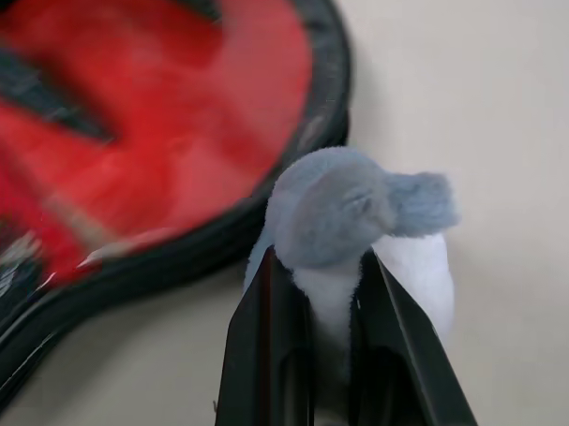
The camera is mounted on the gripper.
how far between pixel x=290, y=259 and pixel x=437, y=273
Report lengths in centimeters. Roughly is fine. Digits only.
5
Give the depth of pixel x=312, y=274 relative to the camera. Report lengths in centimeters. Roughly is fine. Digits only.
6
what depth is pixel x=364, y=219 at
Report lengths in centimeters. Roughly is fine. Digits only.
6
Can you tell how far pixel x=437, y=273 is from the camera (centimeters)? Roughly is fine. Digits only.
9
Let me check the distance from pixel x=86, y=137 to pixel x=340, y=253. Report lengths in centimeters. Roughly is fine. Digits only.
13
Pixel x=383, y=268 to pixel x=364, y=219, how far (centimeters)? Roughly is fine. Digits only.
1
